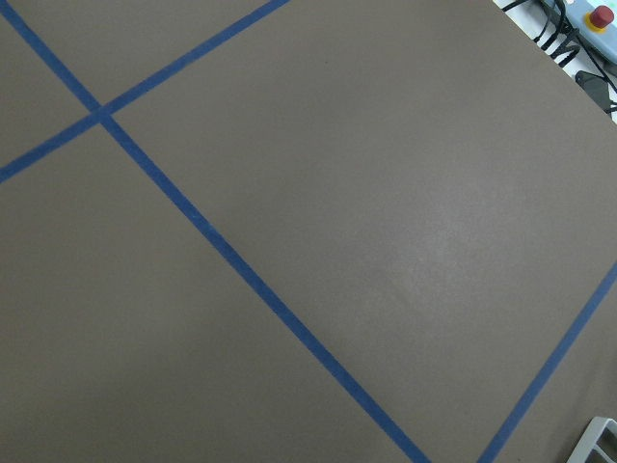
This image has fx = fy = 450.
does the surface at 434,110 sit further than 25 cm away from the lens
yes
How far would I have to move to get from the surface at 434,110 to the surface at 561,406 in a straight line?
approx. 27.8 cm
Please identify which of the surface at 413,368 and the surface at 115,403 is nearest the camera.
the surface at 115,403
